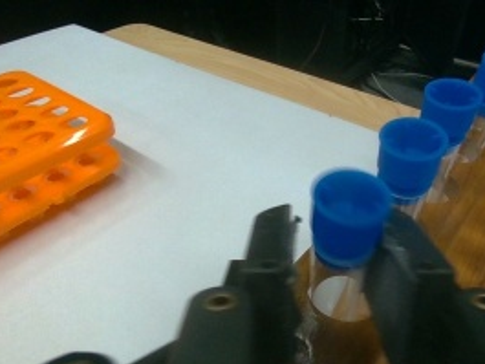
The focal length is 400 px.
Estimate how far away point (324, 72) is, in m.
1.529
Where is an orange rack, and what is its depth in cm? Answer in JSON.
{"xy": [6, 150], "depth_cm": 23.1}
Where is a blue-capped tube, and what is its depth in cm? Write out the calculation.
Location: (352, 196)
Edges: (313, 243), (375, 246)
Size in pixels = √((375 − 313)² + (246 − 243)²) = 62 px
Physical size ≈ 1.3 cm
Depth = focal length × physical size / size in pixels = 400 × 1.3 / 62 = 8.4 cm
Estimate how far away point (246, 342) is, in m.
0.060
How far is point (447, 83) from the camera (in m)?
0.119
